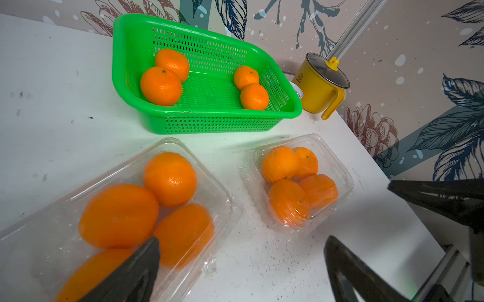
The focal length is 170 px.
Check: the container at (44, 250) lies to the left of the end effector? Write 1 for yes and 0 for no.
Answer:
1
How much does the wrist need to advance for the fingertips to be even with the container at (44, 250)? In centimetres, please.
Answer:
~5.9 centimetres
